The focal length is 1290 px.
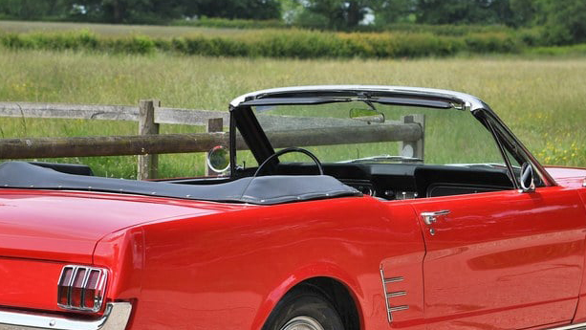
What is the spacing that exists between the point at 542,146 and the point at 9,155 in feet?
34.8

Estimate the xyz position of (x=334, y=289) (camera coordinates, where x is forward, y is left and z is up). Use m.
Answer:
(4.86, -0.16, -0.47)

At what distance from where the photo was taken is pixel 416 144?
20.3 feet

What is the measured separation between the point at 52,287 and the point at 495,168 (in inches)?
97.8

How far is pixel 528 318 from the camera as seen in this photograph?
224 inches

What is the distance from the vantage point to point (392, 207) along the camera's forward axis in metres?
5.07

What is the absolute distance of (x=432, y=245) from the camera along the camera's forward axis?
5.16 m

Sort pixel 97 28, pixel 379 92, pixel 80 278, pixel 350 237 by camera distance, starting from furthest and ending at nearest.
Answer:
pixel 97 28
pixel 379 92
pixel 350 237
pixel 80 278

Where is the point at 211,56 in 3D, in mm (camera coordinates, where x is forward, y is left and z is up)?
(47079, 2963, 3933)

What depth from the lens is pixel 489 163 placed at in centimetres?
588

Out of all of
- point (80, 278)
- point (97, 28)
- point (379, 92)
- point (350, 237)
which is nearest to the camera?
point (80, 278)

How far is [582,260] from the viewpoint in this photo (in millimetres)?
5908

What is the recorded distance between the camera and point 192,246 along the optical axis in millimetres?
4199

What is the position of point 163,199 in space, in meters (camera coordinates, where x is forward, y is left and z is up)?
(4.74, 0.48, -0.13)

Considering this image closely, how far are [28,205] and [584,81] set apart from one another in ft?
113

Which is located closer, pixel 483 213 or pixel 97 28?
pixel 483 213

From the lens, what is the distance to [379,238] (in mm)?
4917

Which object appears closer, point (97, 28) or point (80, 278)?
point (80, 278)

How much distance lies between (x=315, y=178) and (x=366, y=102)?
1109 mm

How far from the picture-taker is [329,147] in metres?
5.98

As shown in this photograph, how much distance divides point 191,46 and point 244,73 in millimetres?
22879

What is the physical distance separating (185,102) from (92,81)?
5.65 metres

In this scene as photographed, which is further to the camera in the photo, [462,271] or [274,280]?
[462,271]
